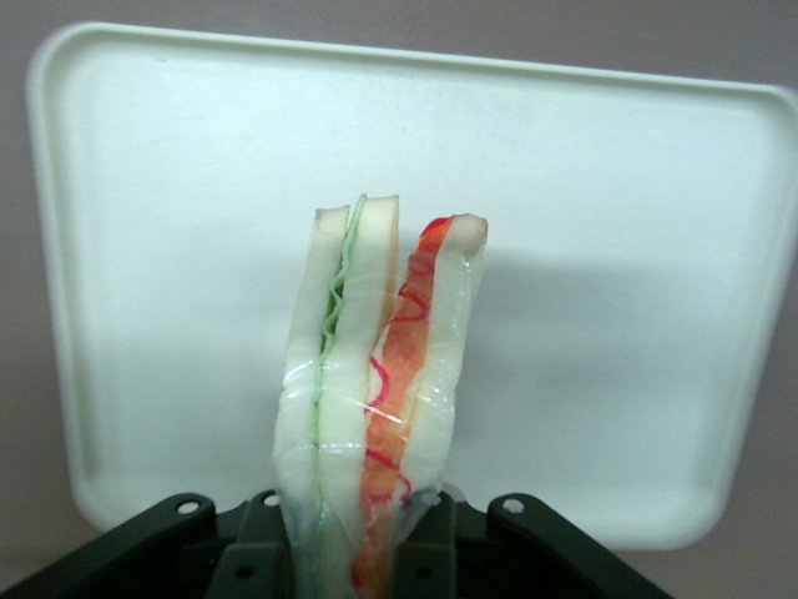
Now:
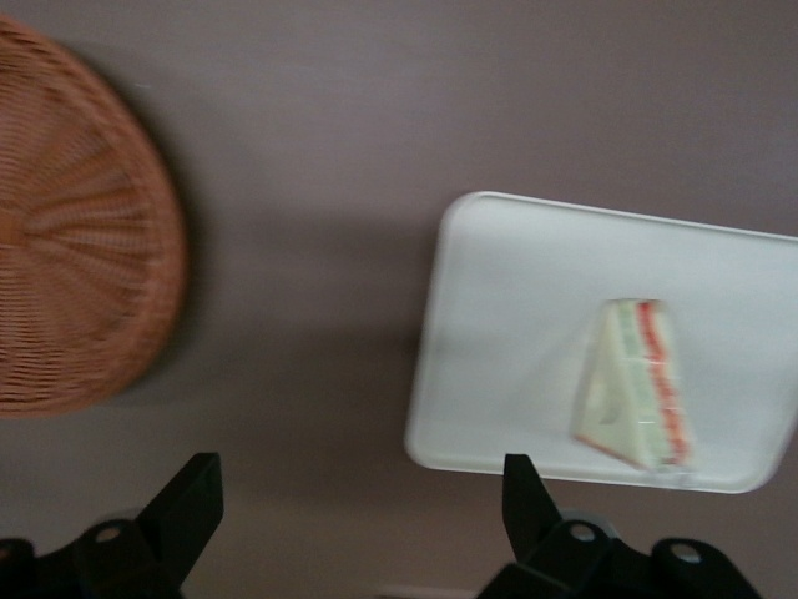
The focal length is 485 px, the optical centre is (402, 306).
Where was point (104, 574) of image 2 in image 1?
on the gripper
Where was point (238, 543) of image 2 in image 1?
out of view
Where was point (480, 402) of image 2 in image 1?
[200, 416]
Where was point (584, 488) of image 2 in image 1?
hidden
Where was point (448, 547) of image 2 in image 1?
out of view
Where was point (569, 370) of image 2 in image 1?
hidden
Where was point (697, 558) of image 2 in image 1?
on the gripper
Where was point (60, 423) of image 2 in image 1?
out of view
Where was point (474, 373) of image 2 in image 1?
[177, 367]
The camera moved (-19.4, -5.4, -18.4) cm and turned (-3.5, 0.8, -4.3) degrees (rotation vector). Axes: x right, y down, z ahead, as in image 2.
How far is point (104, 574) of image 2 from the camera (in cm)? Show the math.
Match in image 1: it moves with the camera, so can't triangulate
Depth by eye ≈ 9.1 cm
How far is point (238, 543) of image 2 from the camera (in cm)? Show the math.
Match in image 1: out of view, so can't triangulate
Depth by eye ≈ 49.4 cm
